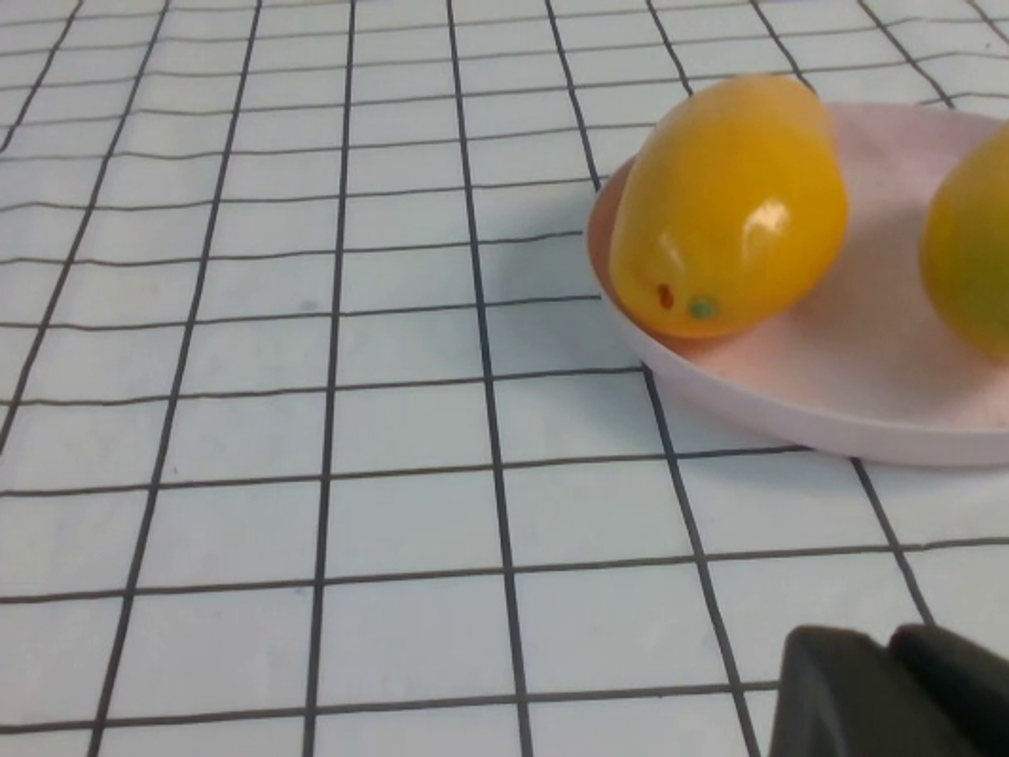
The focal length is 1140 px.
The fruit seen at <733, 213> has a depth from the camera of 306mm.
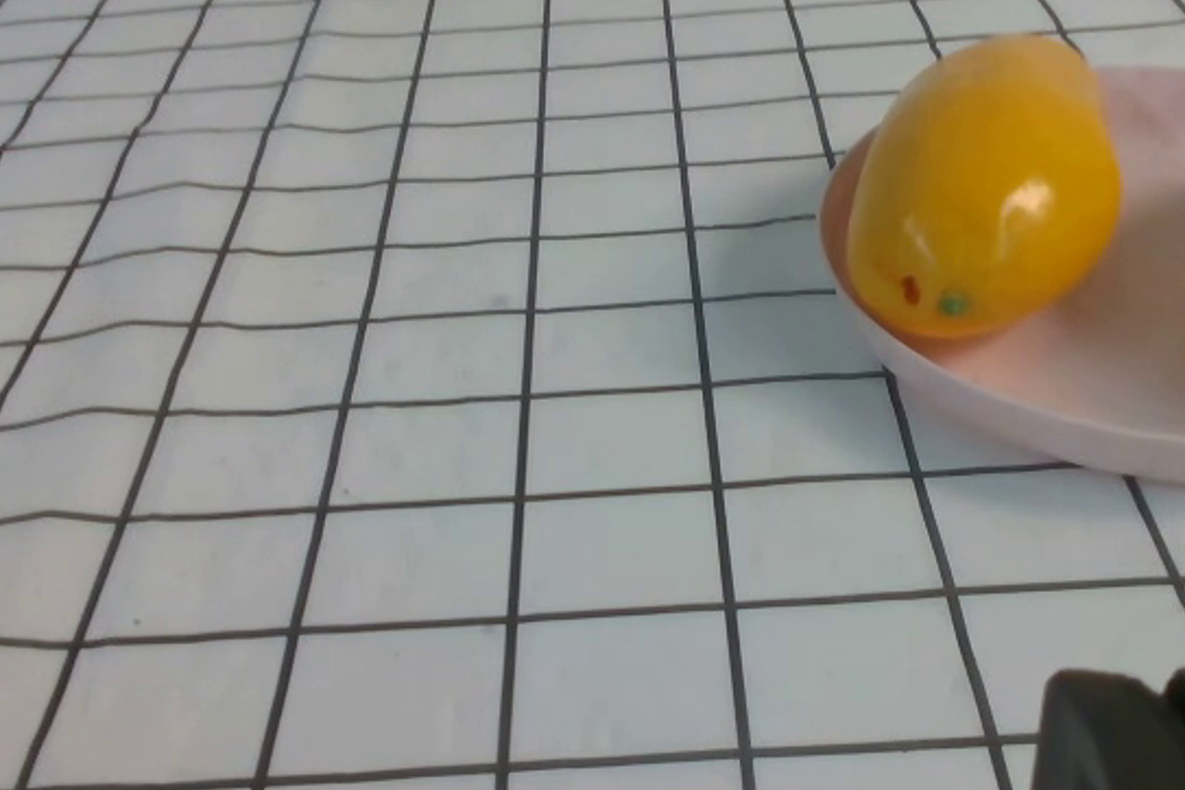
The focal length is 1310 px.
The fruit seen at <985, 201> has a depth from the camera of 305mm.
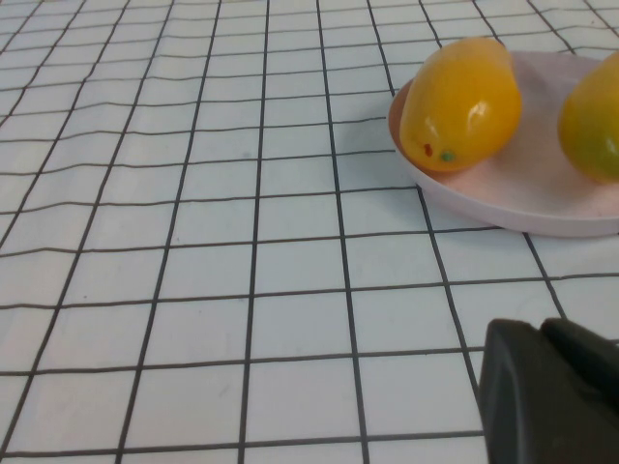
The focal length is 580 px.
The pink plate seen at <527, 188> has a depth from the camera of 336mm.
